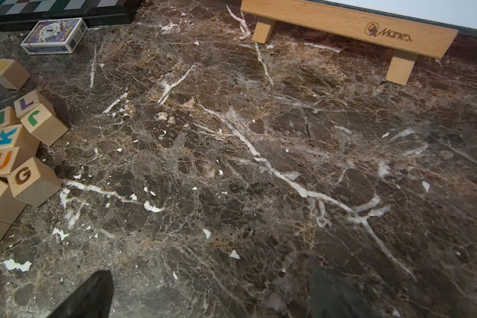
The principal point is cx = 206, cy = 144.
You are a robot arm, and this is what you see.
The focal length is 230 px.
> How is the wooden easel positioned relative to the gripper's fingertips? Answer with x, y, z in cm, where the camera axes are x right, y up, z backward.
[18.1, 14.3, -10.6]
